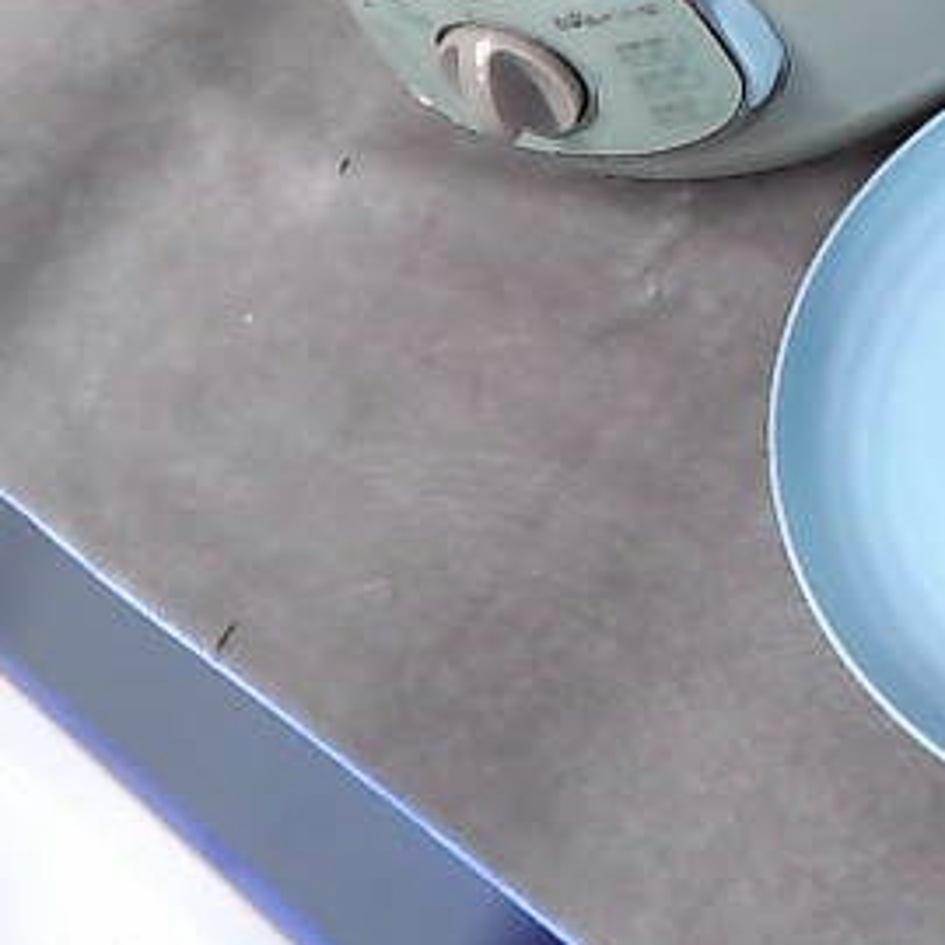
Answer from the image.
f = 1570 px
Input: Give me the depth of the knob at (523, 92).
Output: 39 cm
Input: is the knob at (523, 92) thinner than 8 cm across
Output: Yes
